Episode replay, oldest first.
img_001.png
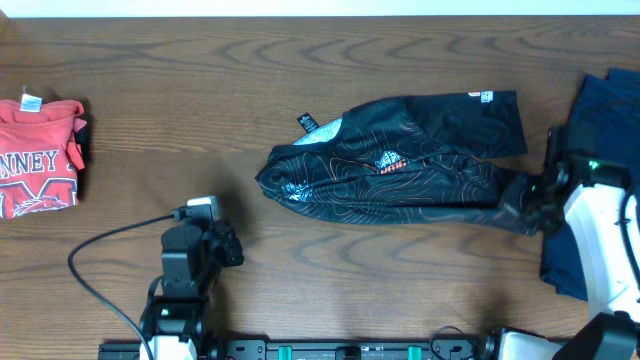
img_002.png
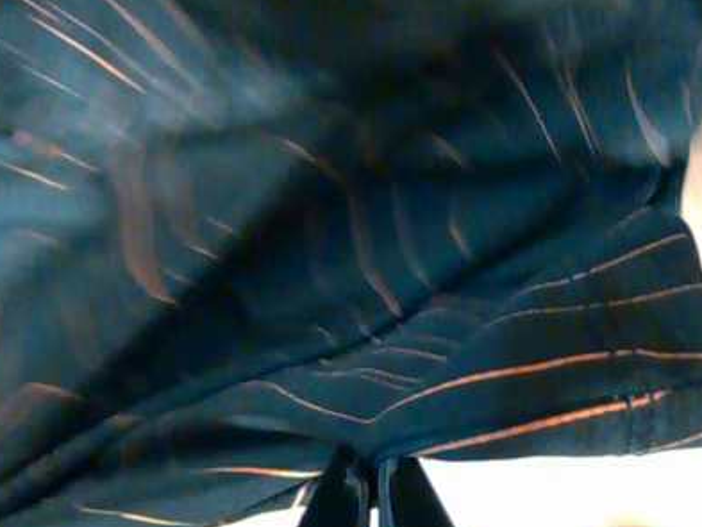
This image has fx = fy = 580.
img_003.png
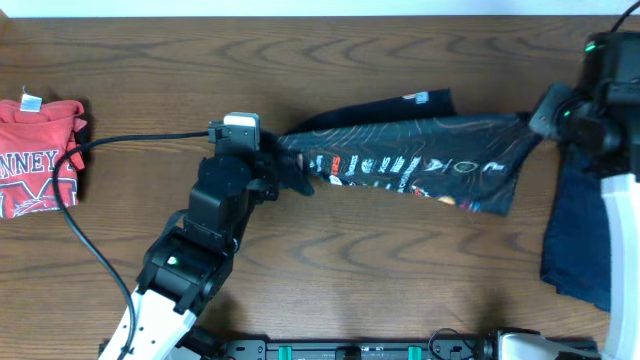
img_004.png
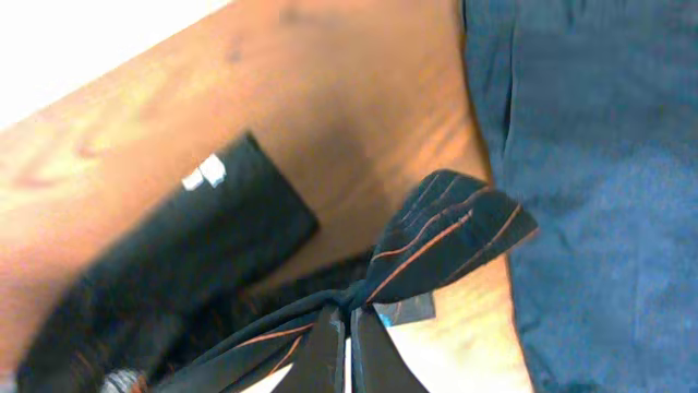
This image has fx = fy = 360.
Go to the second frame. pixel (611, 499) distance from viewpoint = 210 millimeters
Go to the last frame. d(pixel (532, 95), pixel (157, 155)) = 455 millimeters
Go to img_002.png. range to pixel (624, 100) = 160 millimeters
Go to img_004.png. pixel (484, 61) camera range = 401 millimeters
